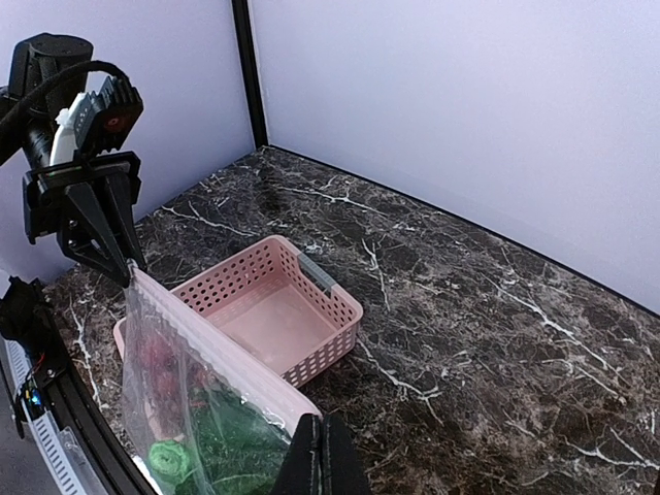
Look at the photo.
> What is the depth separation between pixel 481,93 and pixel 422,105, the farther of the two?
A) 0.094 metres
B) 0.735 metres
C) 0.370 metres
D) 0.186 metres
A) 0.094 metres
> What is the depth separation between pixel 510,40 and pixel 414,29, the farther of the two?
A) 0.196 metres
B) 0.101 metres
B) 0.101 metres
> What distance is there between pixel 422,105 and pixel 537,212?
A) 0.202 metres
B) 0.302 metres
B) 0.302 metres
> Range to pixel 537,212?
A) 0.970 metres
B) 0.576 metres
B) 0.576 metres
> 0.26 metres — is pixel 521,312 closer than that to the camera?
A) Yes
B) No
B) No
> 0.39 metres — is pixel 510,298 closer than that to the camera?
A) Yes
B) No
B) No
